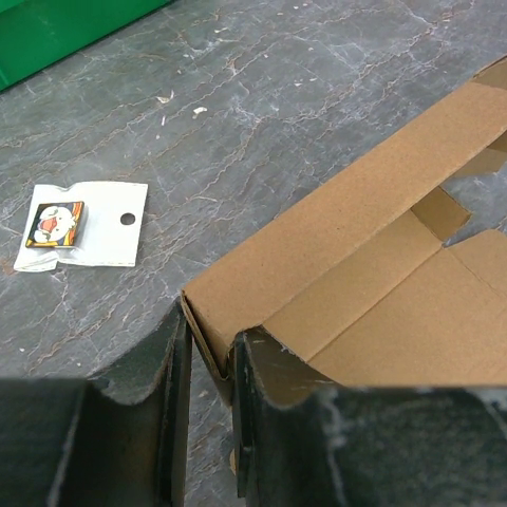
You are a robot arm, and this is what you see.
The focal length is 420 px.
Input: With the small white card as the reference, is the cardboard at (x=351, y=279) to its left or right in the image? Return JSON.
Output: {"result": "right"}
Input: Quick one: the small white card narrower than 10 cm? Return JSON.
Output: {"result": true}
